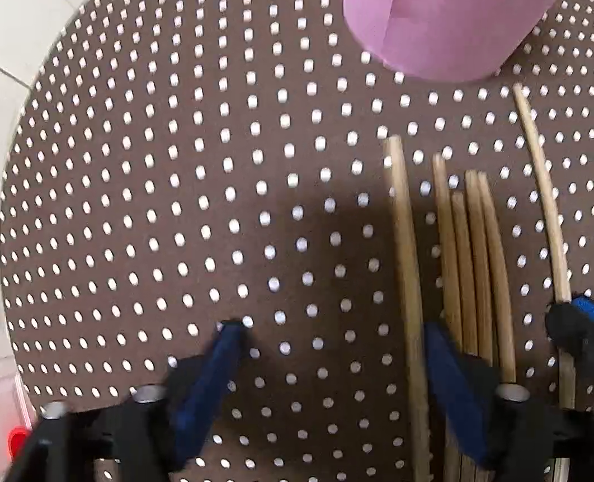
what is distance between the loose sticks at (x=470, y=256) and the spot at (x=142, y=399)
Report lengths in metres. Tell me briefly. Best guess: 0.102 m.
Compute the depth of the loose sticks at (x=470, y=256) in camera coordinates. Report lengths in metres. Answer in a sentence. The camera is 0.101 m from the loose sticks at (x=470, y=256).
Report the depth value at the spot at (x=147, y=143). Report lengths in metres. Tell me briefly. Somewhere near 0.114 m.
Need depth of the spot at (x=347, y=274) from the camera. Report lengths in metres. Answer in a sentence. I'd estimate 0.104 m.
